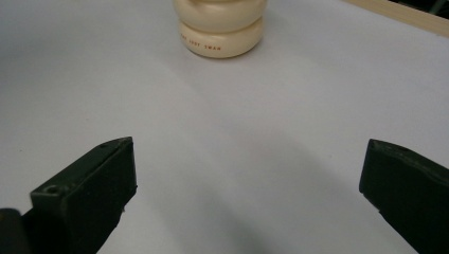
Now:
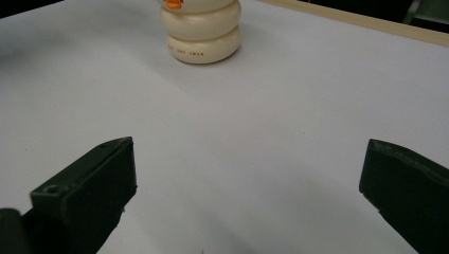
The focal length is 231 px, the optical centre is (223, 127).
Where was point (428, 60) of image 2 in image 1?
out of view
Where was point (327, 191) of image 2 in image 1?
[352, 231]
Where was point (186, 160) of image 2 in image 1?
[195, 177]
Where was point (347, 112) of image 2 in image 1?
[380, 133]
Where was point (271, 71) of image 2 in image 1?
[295, 73]
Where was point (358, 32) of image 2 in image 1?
[398, 30]
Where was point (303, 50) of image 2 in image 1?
[332, 49]
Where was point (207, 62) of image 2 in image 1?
[223, 57]
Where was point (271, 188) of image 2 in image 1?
[288, 222]
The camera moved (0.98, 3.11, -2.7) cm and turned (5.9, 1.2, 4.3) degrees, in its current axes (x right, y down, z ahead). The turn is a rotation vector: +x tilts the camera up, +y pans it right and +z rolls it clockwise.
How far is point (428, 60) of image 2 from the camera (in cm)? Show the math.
In image 1: out of view, so can't triangulate
Depth by eye ~ 28.1 cm
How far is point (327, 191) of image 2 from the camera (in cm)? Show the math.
In image 1: (352, 231)
Lens distortion: small
Without the rotation = (352, 231) rotated by (-5.9, -1.2, -4.3) degrees = (361, 249)
Disparity in y = 249 - 191 = 58 px
Pixels from centre = 249 - 127 = 122 px
Depth = (focal length * move down - pixels from centre * move ahead) / disparity = (231 * 3.11 - 122 * (-2.7)) / 58 = (718.41 - (-329.4)) / 58 = 1047.81 / 58 = 18.1 cm
